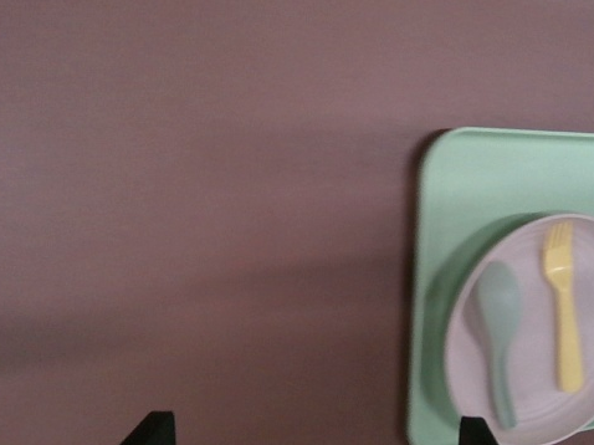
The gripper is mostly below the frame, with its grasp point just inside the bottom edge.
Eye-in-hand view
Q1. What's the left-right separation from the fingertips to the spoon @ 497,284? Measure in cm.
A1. 12.5 centimetres to the right

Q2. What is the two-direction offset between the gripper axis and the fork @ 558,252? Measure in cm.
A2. 18.1 centimetres to the right, 4.9 centimetres up

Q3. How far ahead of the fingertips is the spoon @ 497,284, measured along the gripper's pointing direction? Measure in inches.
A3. 8.2 inches

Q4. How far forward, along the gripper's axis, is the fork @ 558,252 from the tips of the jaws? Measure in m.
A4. 0.232 metres

